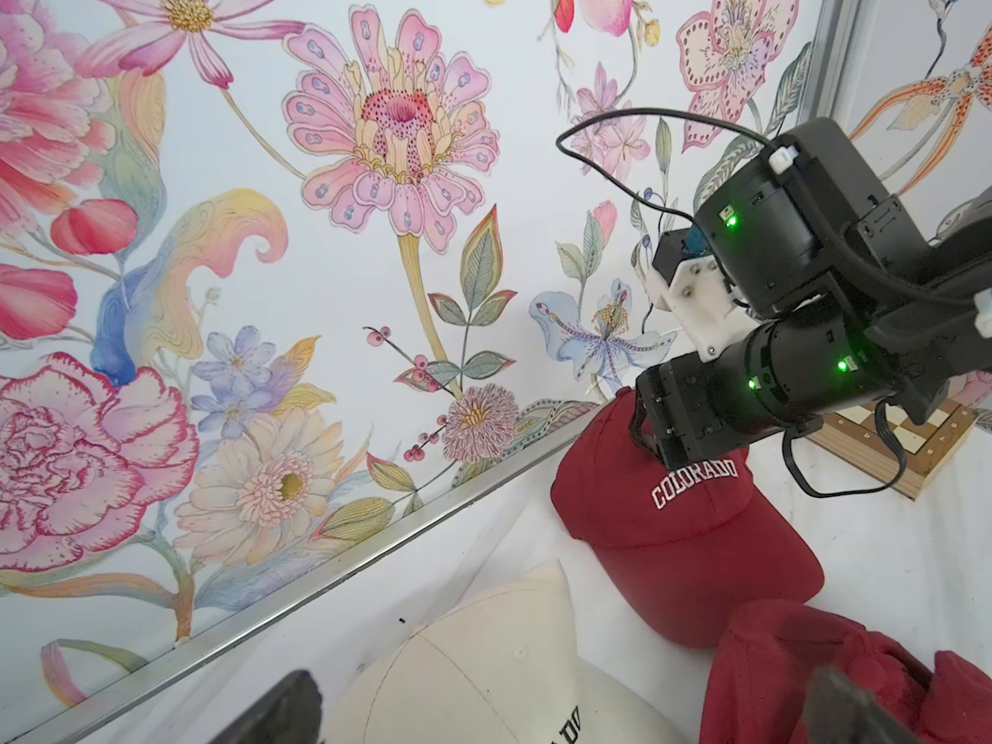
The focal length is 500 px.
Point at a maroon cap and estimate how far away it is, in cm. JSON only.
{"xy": [697, 548], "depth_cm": 38.8}
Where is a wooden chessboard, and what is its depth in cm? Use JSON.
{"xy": [848, 438], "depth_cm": 47.4}
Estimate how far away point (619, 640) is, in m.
0.369
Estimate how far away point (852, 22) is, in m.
0.520
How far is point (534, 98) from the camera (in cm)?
39.4
